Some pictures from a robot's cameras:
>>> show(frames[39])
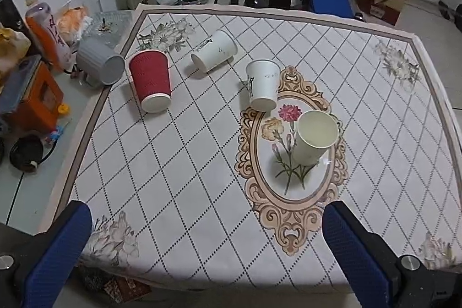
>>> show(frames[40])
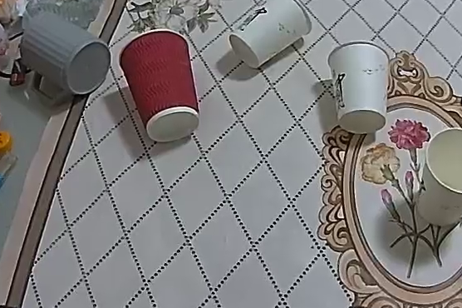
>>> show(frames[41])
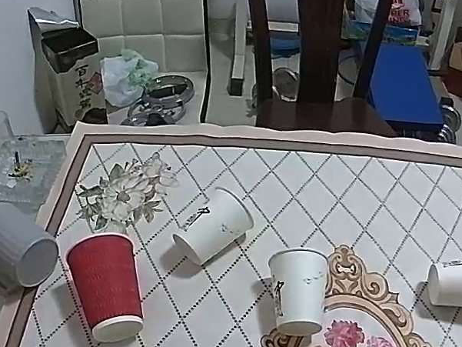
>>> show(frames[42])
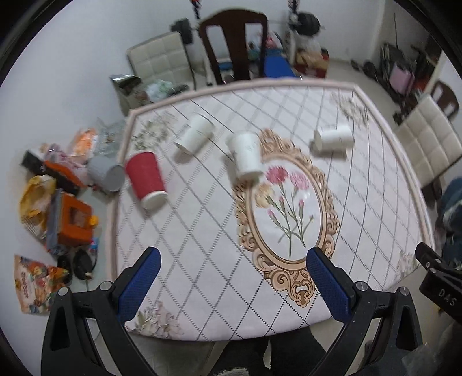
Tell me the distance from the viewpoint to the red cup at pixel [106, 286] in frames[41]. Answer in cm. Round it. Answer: 52cm
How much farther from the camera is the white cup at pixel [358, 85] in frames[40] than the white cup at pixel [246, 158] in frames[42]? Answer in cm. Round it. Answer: 20cm
